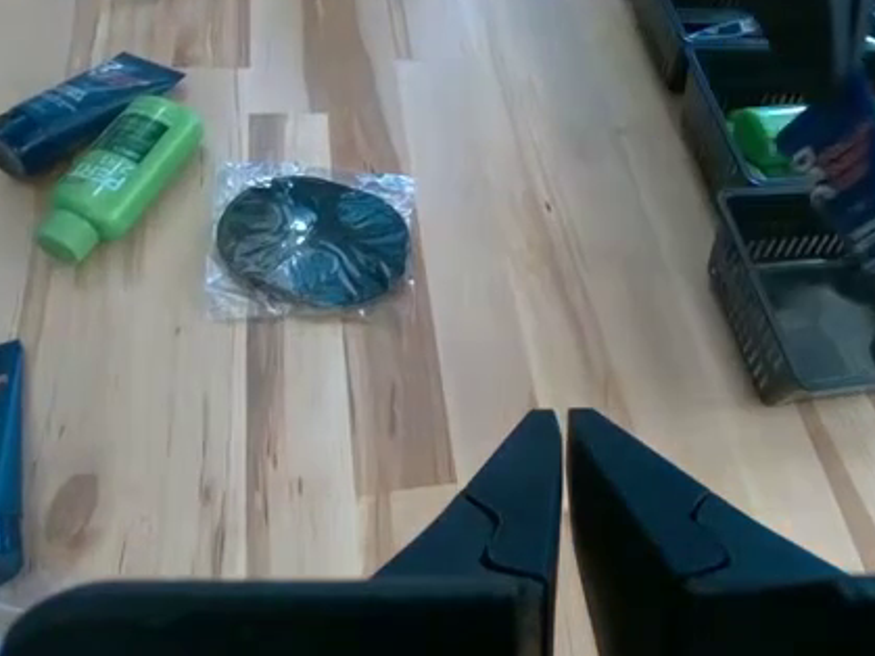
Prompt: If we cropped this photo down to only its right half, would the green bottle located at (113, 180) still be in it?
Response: no

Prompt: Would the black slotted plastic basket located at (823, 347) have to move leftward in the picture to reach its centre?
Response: yes

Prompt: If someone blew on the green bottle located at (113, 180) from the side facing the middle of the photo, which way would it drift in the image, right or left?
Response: left

